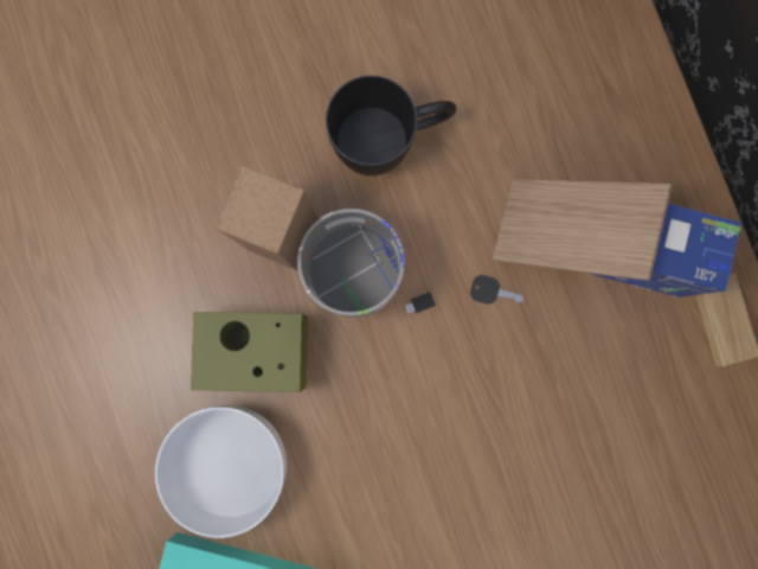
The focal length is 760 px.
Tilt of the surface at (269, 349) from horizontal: 0 deg
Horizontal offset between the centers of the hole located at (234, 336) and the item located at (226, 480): 116 mm
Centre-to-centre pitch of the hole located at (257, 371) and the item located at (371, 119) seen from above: 235 mm
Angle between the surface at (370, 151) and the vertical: 90 deg
